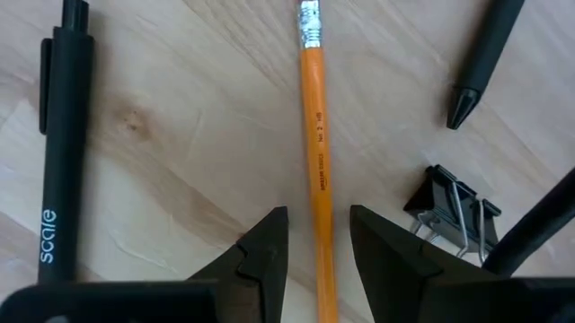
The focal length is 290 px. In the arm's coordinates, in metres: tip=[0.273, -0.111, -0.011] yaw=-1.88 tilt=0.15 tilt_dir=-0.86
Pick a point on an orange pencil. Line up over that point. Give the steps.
Orange pencil: at (316, 161)
Going straight down, the gripper lands at: (316, 215)
Gap right in the picture ~ -0.002 m
Gap up in the picture ~ 0.022 m
Picture right, in the arm's axes = (cos(yaw), sin(yaw)) = (cos(-1.88), sin(-1.88)) = (-0.304, -0.953)
Picture up, in the arm's axes = (-sin(yaw), cos(yaw)) = (0.953, -0.304)
Move = gap right * picture right + gap up * picture up = -0.002 * (-0.304, -0.953) + 0.022 * (0.953, -0.304) = (0.022, -0.005) m
Goal = tip + move = (0.273, -0.111) + (0.022, -0.005) = (0.295, -0.116) m
Distance to move = sqrt(0.022**2 + (-0.005)**2) = 0.023 m
Lined up before moving (within 0.02 m)? 0.023 >= 0.02, so no
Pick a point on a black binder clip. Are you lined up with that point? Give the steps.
Black binder clip: at (453, 215)
Going straight down, the gripper lands at: (316, 215)
Gap right in the picture ~ 0.045 m
Gap up in the picture ~ 0.003 m
Picture right, in the arm's axes = (cos(yaw), sin(yaw)) = (cos(-1.88), sin(-1.88)) = (-0.304, -0.953)
Picture up, in the arm's axes = (-sin(yaw), cos(yaw)) = (0.953, -0.304)
Move = gap right * picture right + gap up * picture up = 0.045 * (-0.304, -0.953) + 0.003 * (0.953, -0.304) = (-0.011, -0.044) m
Goal = tip + move = (0.273, -0.111) + (-0.011, -0.044) = (0.262, -0.155) m
Distance to move = sqrt((-0.011)**2 + (-0.044)**2) = 0.045 m
Lined up (within 0.02 m)? 0.045 >= 0.02, so no
